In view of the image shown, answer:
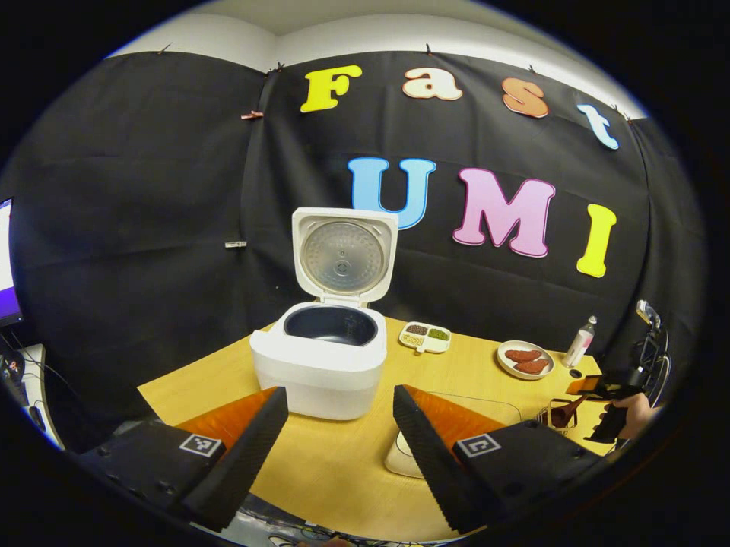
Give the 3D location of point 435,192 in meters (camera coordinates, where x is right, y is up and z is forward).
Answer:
(0.249, 0.317, 0.779)

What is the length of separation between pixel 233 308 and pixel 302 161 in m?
0.834

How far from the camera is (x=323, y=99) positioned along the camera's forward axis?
0.807 m

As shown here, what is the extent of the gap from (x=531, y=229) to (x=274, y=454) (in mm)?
973

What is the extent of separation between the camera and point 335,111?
815mm

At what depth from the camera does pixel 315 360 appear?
33.0 cm

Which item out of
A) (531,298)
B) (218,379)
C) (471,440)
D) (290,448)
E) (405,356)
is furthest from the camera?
(531,298)

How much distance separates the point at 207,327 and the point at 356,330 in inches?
30.45

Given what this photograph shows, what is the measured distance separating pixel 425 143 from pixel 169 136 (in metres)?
0.977

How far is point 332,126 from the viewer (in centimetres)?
83.7

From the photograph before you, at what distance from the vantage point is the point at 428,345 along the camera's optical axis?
683 millimetres

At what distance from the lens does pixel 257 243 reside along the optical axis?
3.383ft

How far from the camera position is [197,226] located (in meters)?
0.798

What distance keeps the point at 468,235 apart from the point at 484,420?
0.780m

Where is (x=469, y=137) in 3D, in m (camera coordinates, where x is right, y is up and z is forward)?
(0.388, 0.546, 0.683)

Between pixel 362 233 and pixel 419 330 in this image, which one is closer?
pixel 362 233

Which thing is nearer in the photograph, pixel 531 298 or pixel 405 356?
pixel 405 356

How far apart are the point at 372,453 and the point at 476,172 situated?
0.919 m

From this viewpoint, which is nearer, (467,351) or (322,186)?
(467,351)

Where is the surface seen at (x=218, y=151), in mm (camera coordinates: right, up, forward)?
(-610, 612, 785)

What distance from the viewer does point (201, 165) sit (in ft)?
2.407

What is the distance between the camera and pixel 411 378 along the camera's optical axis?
0.540 m

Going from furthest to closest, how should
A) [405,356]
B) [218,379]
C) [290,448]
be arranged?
[405,356] > [218,379] > [290,448]
